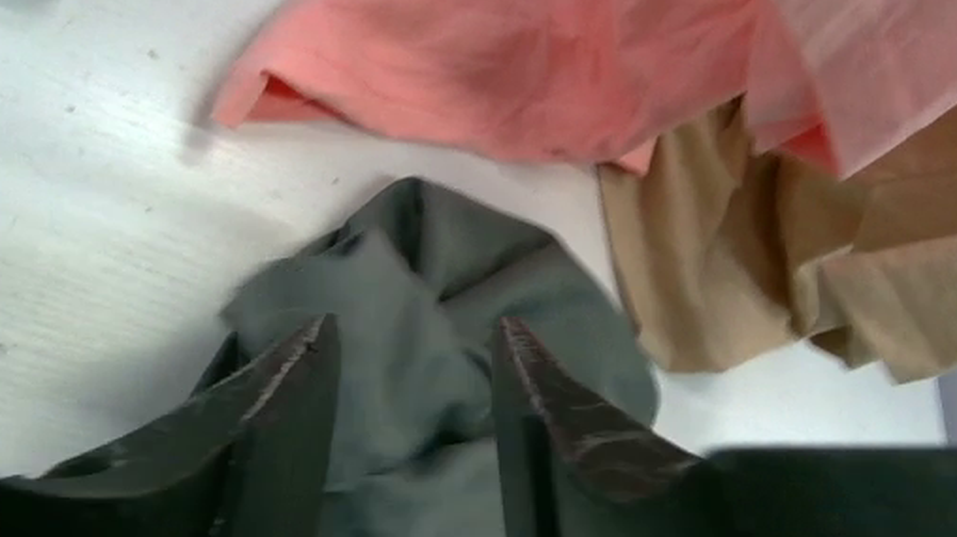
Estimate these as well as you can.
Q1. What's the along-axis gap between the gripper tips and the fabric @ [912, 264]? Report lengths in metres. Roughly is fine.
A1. About 0.14 m

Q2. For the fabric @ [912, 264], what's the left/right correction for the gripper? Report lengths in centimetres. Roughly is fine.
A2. 24 cm right

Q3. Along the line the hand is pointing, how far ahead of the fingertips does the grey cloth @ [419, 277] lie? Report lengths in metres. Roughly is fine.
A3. About 0.10 m

